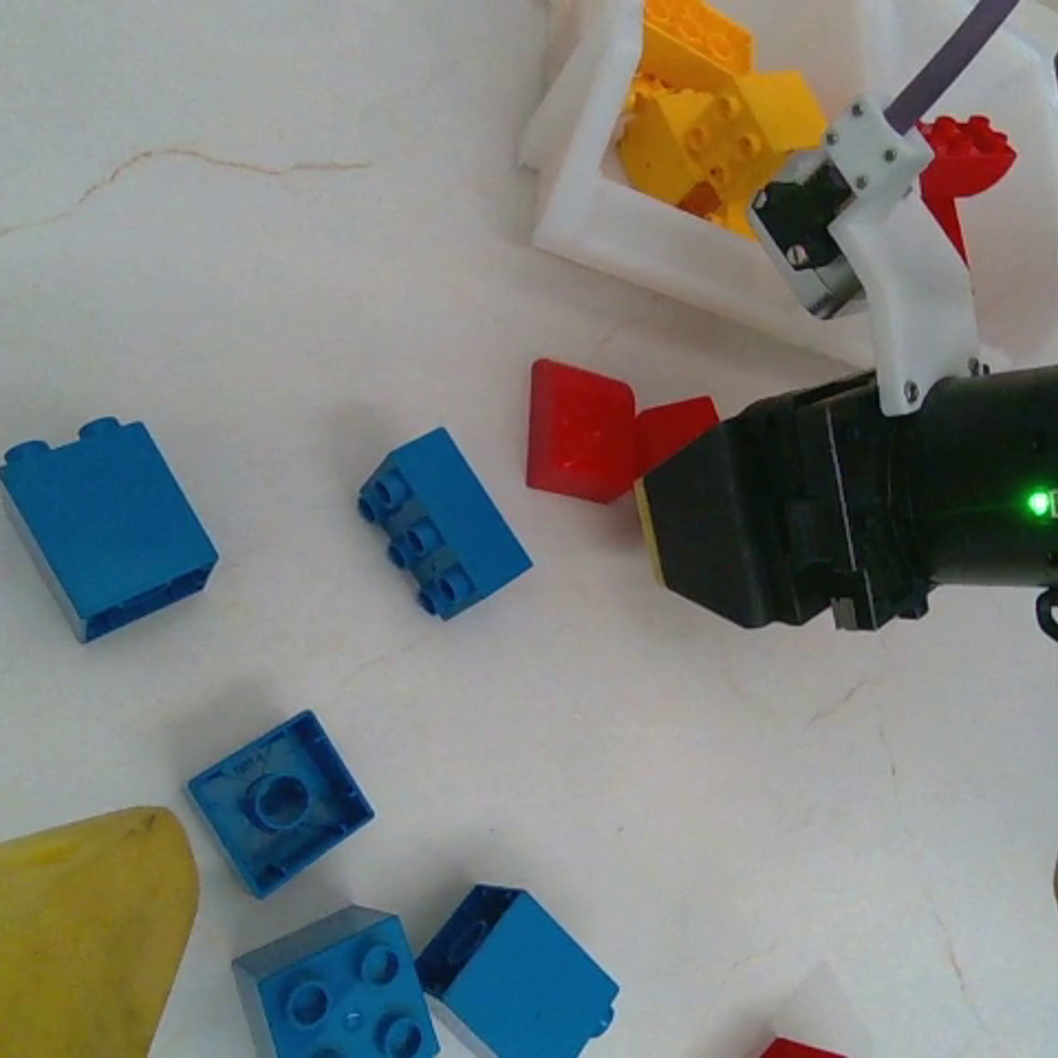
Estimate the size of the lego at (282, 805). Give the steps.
Actual size ≈ 3.1 cm
Edges: (247, 747), (315, 858)
Size in pixels = √((315 - 247)² + (858 - 747)²) = 130 px
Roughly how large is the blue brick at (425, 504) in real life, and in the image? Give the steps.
Actual size ≈ 4.6 cm
Edges: (393, 454), (484, 595)
Size in pixels = √((484 - 393)² + (595 - 454)²) = 168 px
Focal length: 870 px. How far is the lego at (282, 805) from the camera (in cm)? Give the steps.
Distance = focal length × actual size / size in pixels = 870 × 3.1 / 130 = 20.7 cm
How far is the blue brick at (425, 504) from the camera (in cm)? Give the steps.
Distance = focal length × actual size / size in pixels = 870 × 4.6 / 168 = 23.8 cm
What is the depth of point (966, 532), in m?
0.21
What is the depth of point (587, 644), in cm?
28.5
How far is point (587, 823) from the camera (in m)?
0.27
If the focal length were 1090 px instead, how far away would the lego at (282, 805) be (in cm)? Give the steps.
Distance = focal length × actual size / size in pixels = 1090 × 3.1 / 130 = 26.0 cm
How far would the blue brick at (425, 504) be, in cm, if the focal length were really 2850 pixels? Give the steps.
Distance = focal length × actual size / size in pixels = 2850 × 4.6 / 168 = 78.0 cm
